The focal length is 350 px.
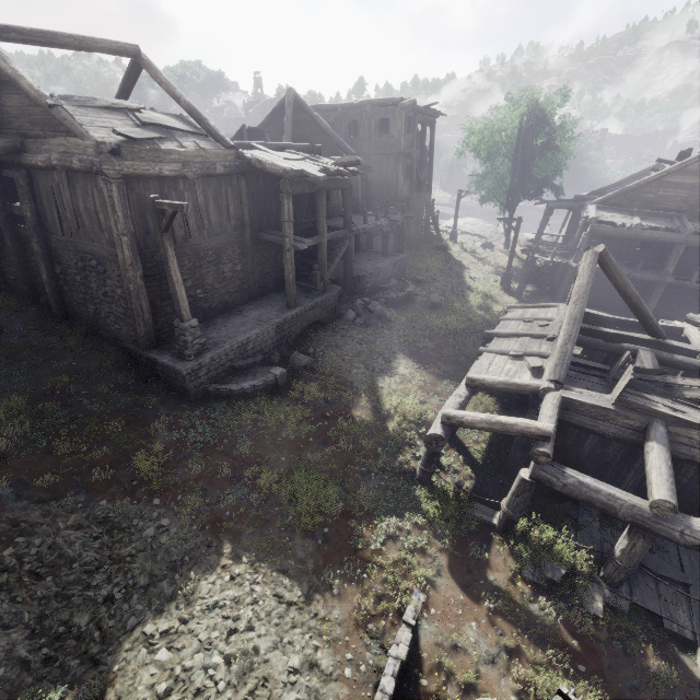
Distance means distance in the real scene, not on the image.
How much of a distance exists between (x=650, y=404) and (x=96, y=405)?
1488cm

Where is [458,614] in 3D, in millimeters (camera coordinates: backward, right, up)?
(-7168, 2229, -5410)

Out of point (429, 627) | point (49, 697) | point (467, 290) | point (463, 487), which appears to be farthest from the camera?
point (467, 290)

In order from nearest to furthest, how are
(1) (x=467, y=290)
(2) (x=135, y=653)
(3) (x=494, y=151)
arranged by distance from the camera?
(2) (x=135, y=653) < (1) (x=467, y=290) < (3) (x=494, y=151)

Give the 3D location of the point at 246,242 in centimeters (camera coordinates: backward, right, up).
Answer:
(-1462, -432, 450)

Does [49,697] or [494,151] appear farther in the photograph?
[494,151]

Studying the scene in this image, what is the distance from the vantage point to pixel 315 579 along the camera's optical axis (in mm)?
7496

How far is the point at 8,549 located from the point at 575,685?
10695 mm

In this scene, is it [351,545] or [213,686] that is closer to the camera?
[213,686]

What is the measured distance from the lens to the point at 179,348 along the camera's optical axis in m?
11.2

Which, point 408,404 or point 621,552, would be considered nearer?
point 621,552

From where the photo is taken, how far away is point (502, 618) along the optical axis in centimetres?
716

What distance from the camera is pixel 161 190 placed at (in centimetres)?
1112

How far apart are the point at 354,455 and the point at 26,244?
1470 cm

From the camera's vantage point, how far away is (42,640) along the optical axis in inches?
230

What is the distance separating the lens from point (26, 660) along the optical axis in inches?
220

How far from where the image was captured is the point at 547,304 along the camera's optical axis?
16.7 m

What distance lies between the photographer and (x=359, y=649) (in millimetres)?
6527

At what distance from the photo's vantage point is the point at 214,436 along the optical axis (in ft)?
33.2

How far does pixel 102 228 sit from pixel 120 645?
413 inches

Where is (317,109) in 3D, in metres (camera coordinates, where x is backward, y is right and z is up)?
(-24.72, -2.28, 16.96)

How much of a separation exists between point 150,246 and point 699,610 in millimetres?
16802

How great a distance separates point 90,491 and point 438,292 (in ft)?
63.9
